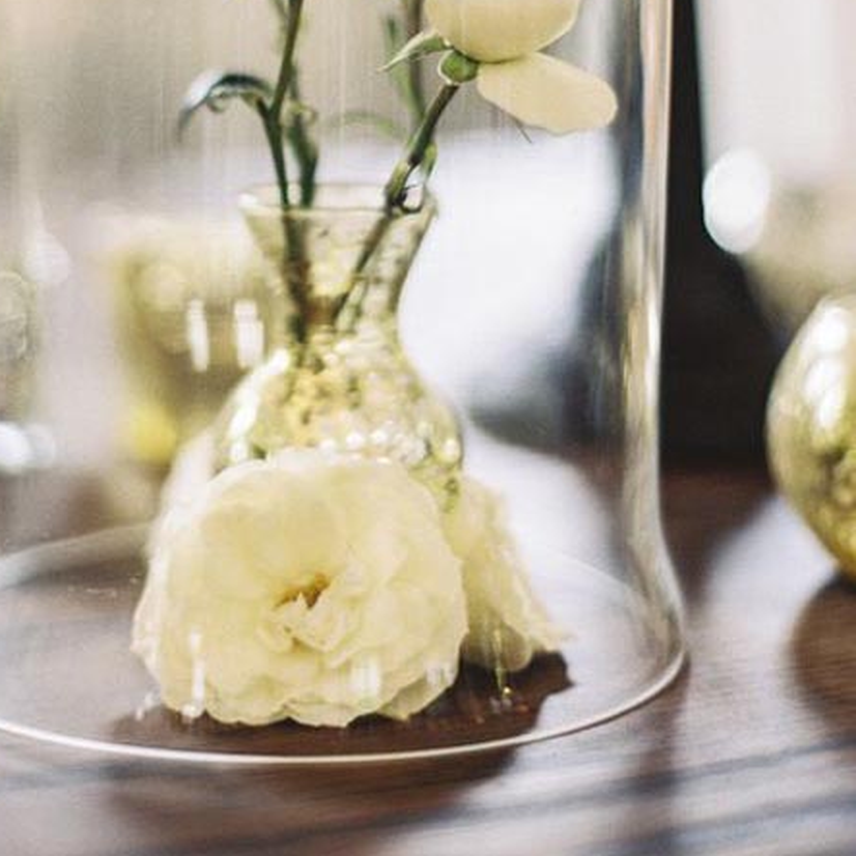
**Could you check if the green stem at (281, 167) is closer to the camera than 100 centimetres?
[A] Yes [B] No**
A

**From the green stem at (281, 167), how far is the glass bell jar dome at (294, 190) in centimetres?**
1.2 centimetres

**Could you estimate how far the gold mercury glass vase at (339, 341) is from the camera?
[A] 76.4 centimetres [B] 311.4 centimetres [C] 154.2 centimetres**
A

**What distance separates the glass bell jar dome at (294, 190) from the camera?
[A] 77.7 centimetres [B] 163.7 centimetres [C] 36.9 centimetres [D] 17.5 centimetres**
A

**If I'm looking through this camera, how far away is point (211, 107)?
[A] 80.3 centimetres [B] 846.8 centimetres [C] 176.1 centimetres [D] 386.2 centimetres**
A

**What's the camera depth reading for point (10, 379)?
[A] 83.6 centimetres [B] 141.0 centimetres**
A

